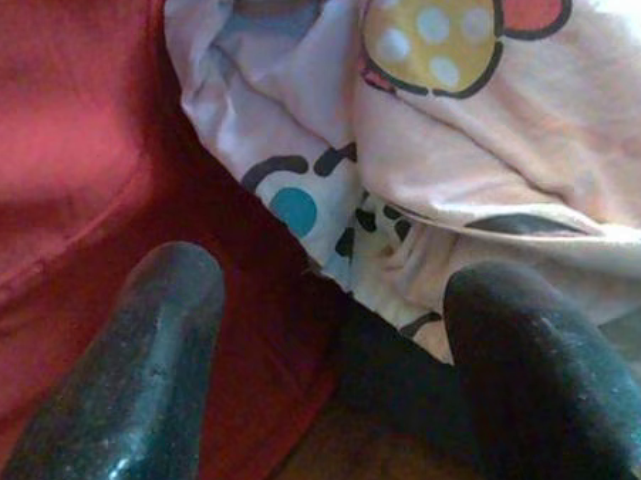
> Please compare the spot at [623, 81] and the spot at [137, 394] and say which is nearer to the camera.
the spot at [137, 394]
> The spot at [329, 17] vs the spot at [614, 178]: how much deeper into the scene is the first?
3.8 centimeters
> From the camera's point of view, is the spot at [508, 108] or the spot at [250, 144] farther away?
the spot at [250, 144]
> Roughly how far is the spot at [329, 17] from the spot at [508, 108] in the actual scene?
9.6 centimeters
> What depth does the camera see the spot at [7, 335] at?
25.8 centimeters
